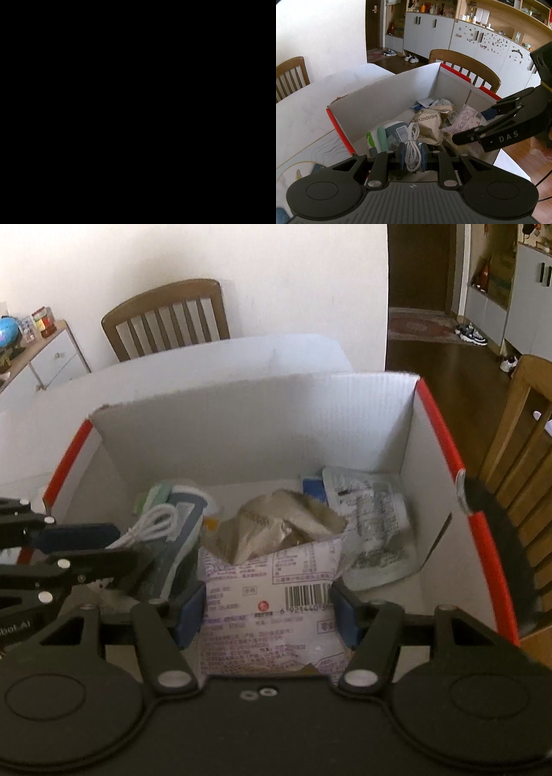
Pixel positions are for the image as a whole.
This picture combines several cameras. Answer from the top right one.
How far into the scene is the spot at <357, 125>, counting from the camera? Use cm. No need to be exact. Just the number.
23

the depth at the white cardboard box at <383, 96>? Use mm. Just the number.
239

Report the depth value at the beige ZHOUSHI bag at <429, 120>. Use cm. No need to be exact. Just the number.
24

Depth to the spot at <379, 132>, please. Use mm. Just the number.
221

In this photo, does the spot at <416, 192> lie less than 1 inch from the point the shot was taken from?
nope

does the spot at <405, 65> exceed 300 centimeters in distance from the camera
nope

